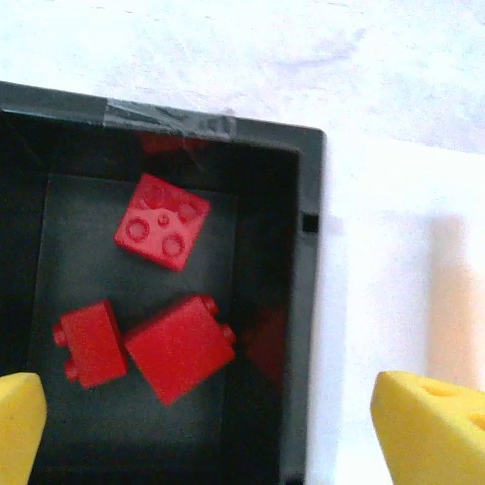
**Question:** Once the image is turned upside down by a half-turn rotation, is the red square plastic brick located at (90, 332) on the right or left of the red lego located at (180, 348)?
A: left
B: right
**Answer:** B: right

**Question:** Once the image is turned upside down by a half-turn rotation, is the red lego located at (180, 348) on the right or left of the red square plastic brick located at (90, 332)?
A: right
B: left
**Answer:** B: left

